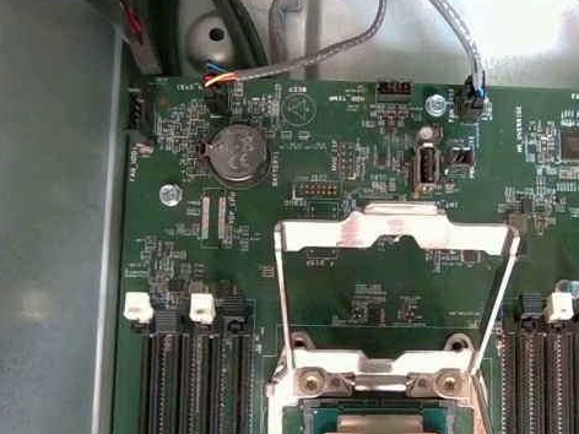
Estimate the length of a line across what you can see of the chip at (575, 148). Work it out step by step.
Actual span ≈ 1.2 cm
Edge pixels: (575, 129), (575, 159)
Span in pixels = 159 − 129 = 30 px
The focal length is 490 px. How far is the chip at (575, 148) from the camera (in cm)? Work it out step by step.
Distance from the camera = focal length × actual span ÷ span in pixels = 490 × 1.2 ÷ 30 = 19.6 cm
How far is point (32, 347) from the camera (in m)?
0.126
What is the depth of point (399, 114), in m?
0.177
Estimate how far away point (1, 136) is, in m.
0.114
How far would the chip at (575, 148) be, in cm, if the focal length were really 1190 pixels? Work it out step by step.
Distance from the camera = focal length × actual span ÷ span in pixels = 1190 × 1.2 ÷ 30 = 47.6 cm
